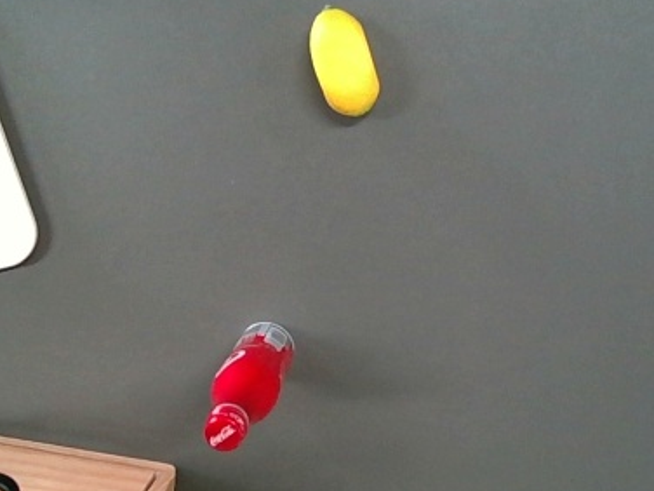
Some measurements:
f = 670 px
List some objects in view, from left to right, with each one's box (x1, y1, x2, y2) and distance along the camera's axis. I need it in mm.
1. red bottle: [205, 322, 294, 451], 484 mm
2. yellow mango: [310, 7, 381, 117], 506 mm

